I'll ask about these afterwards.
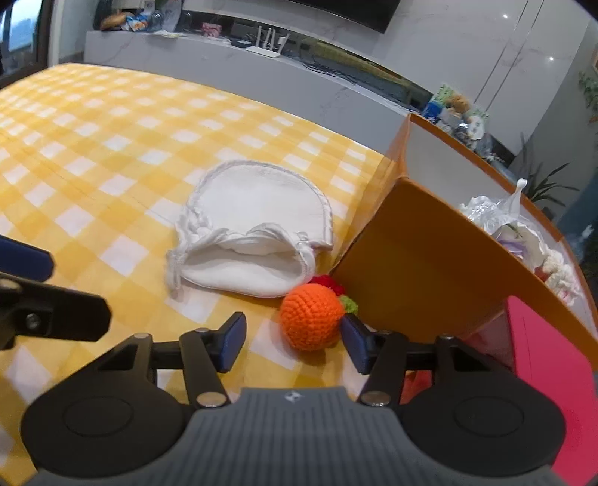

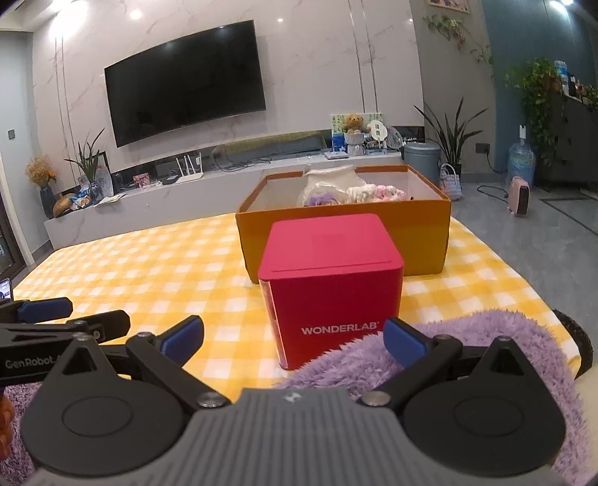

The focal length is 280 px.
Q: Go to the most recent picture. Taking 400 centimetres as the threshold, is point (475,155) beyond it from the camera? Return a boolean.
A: False
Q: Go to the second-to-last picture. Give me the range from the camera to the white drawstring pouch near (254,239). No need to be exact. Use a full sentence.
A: The white drawstring pouch near (254,239) sits 19 centimetres from the camera.
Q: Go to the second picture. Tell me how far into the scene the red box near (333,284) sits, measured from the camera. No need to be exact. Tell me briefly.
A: The red box near (333,284) sits 21 centimetres from the camera.
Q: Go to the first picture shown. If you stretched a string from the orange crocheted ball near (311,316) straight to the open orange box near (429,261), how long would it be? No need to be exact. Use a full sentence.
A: The direct distance between the orange crocheted ball near (311,316) and the open orange box near (429,261) works out to 8 centimetres.
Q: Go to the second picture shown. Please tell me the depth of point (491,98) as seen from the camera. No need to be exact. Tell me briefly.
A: The camera's distance to point (491,98) comes out to 163 centimetres.
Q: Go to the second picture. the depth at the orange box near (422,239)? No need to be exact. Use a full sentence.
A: The camera's distance to the orange box near (422,239) comes out to 35 centimetres.
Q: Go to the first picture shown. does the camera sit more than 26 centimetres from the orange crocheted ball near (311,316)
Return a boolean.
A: False
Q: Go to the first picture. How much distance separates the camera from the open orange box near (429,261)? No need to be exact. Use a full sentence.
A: The z-distance from the camera to the open orange box near (429,261) is 15 centimetres.
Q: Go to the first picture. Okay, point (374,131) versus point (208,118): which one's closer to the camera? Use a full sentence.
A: When point (374,131) and point (208,118) are compared by distance to the camera, the closer is point (208,118).
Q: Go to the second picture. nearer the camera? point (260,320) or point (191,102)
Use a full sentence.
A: For point (260,320) versus point (191,102), closer to the camera is point (260,320).
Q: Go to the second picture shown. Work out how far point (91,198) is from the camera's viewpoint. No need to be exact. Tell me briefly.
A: Point (91,198) sits 183 centimetres from the camera.
